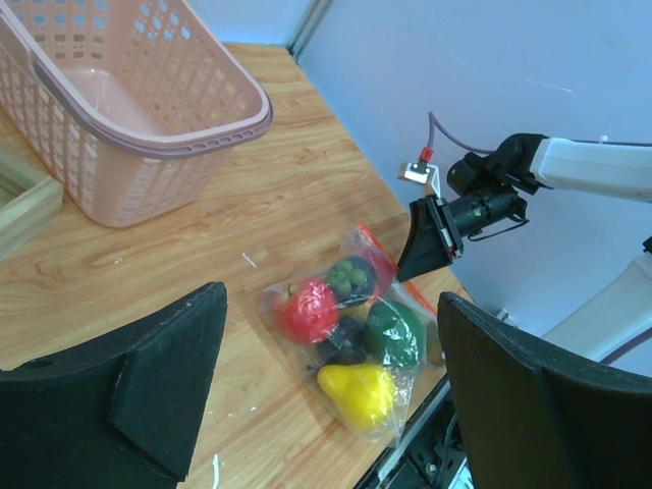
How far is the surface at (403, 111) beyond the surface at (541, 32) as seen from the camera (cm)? about 18.6 centimeters
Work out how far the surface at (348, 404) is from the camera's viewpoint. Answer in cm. about 44.3 centimeters
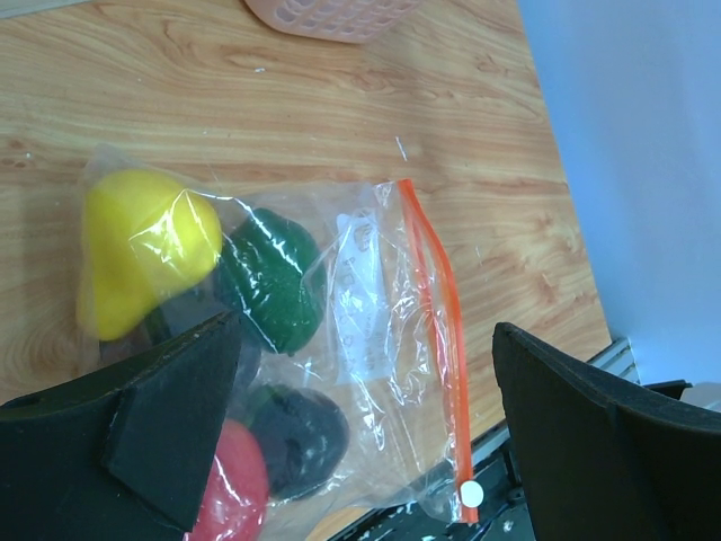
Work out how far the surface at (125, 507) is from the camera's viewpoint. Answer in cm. about 8.1 centimeters
